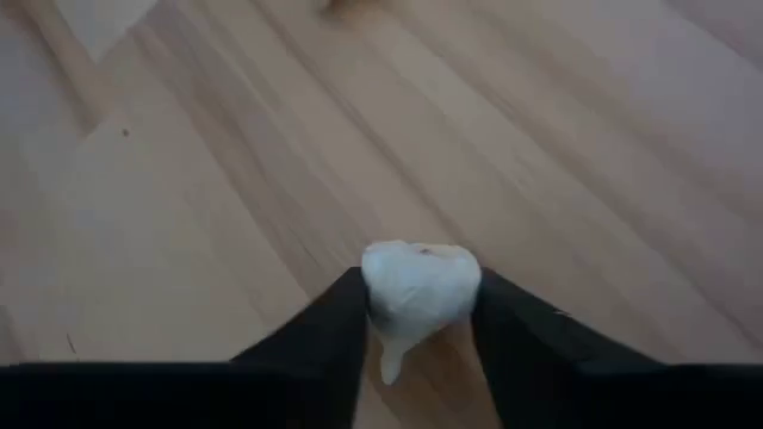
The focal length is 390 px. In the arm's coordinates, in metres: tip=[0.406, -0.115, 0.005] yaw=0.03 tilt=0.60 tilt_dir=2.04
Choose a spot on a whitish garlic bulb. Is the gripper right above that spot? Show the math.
Whitish garlic bulb: pixel (420, 284)
Spot straight below the gripper: (423, 282)
Error right in the image ≈ 0.003 m
Error up in the image ≈ 0.000 m
Image right, in the arm's axes = (cos(yaw), sin(yaw)) = (cos(0.03), sin(0.03)) = (1.000, 0.030)
Image up, in the arm's axes = (-sin(yaw), cos(yaw)) = (-0.030, 1.000)
Move = error right × image right + error up × image up = 0.003 × (1.000, 0.030) + 0.000 × (-0.030, 1.000) = (0.003, 0.000) m
New position = tip + move = (0.406, -0.115) + (0.003, 0.000) = (0.409, -0.115) m
Length of the move = √(0.003² + 0.000²) = 0.003 m
Lined up (within 0.02 m)? 0.003 < 0.02, so yes
